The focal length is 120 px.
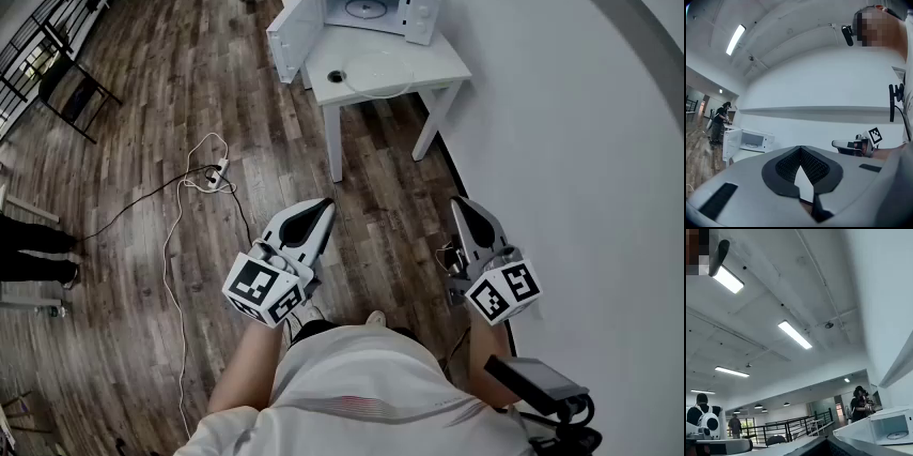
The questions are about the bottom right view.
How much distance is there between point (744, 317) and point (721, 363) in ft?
9.241

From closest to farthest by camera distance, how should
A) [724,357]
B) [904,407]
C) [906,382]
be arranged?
[904,407] < [906,382] < [724,357]

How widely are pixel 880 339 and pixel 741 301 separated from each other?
2660 mm

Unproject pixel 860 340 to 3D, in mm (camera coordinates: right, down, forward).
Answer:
(1944, -127, 3670)

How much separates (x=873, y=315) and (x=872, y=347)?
992 mm

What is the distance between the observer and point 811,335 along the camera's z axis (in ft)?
11.646

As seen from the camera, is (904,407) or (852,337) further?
(852,337)

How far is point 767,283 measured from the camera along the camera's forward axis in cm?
219.7

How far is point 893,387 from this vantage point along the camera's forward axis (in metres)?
1.745

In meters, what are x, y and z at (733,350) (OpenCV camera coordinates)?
(-2.266, 0.181, 4.117)

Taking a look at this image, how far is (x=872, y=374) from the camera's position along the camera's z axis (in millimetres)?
3050

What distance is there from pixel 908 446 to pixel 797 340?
2.772m

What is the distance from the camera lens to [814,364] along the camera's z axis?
14.012 feet

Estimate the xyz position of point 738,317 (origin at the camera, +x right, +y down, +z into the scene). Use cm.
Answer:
(-141.6, -61.5, 290.3)

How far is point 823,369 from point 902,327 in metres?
3.477

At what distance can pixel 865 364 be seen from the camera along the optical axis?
10.834ft

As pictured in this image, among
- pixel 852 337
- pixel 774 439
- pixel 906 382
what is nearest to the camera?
pixel 906 382

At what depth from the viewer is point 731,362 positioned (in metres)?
4.692

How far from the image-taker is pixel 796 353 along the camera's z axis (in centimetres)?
458.2

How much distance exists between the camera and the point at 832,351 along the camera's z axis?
4.125 m

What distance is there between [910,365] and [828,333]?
2.626m

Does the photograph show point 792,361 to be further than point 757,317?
Yes

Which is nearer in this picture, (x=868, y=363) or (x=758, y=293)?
(x=758, y=293)
